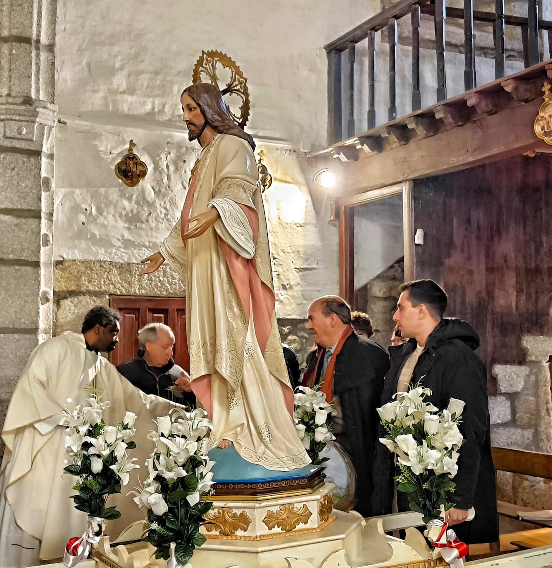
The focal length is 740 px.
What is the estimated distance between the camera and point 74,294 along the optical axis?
21.1 feet

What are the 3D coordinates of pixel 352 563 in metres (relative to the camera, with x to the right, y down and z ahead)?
(0.29, 1.07, 2.83)

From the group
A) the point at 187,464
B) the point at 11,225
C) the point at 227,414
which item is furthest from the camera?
the point at 11,225

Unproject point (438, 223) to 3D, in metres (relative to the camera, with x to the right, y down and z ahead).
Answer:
(1.55, -0.57, 7.03)

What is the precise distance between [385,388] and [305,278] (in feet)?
12.5

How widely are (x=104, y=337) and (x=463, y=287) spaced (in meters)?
3.81

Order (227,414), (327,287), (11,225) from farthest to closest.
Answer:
(327,287) > (11,225) > (227,414)

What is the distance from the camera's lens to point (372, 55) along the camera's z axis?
732 centimetres

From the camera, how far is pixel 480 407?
3334mm

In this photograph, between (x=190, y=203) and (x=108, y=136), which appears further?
(x=108, y=136)

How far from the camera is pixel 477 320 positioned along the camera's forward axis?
7.27 m

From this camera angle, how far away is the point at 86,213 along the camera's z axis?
6.56 m

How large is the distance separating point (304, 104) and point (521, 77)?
2.90 m

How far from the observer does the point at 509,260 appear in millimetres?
7422

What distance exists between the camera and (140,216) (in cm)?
682

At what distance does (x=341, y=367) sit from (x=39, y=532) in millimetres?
2058

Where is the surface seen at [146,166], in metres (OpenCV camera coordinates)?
(-1.21, -1.09, 6.89)

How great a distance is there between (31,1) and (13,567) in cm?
406

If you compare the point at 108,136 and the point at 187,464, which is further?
the point at 108,136

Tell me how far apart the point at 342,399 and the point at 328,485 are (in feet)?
3.81

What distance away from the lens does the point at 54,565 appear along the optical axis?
102 inches

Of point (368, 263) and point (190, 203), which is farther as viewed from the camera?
point (368, 263)

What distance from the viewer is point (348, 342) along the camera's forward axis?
4395 millimetres
